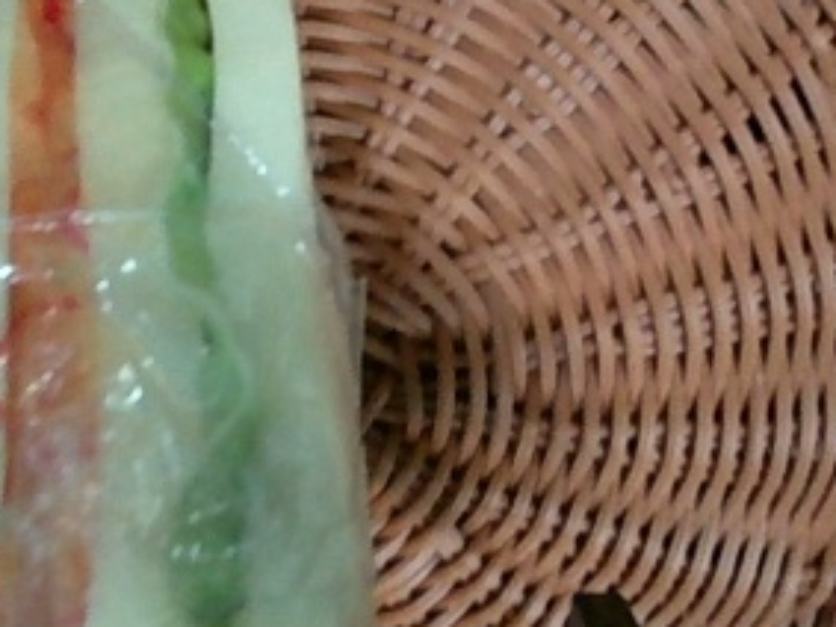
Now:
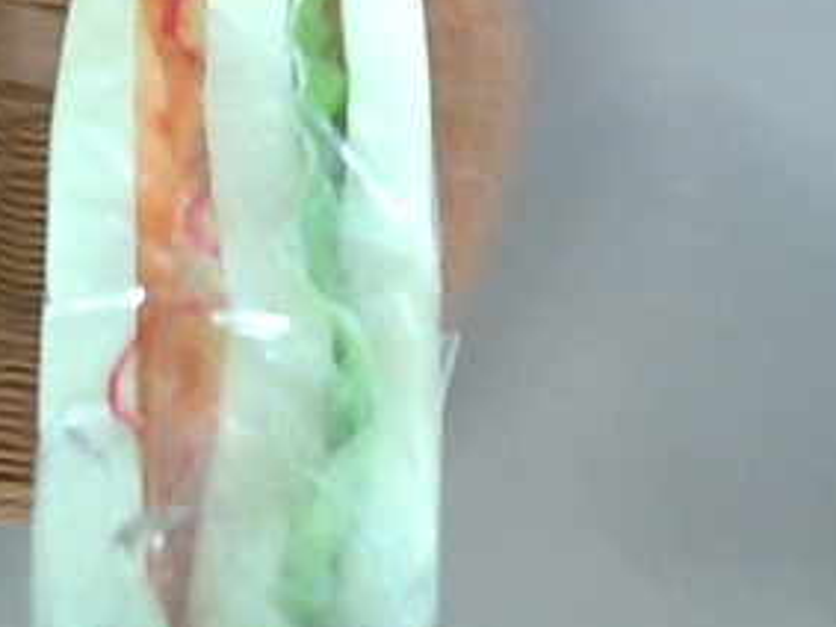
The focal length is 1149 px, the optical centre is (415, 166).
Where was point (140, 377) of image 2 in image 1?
moved
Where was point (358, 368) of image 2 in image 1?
moved
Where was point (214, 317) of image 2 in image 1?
moved
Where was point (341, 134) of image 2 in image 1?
moved
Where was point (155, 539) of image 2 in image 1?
moved
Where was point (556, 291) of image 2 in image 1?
out of view
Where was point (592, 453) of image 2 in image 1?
out of view
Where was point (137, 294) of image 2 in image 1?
moved
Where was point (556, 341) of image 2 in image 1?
out of view
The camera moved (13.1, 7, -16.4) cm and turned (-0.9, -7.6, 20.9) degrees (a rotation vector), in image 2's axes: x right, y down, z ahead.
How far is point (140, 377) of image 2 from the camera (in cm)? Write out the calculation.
In image 1: it moved, so can't triangulate
Estimated depth: about 10.3 cm
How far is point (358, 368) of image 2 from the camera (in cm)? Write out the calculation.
In image 1: it moved, so can't triangulate
Estimated depth: about 10.5 cm
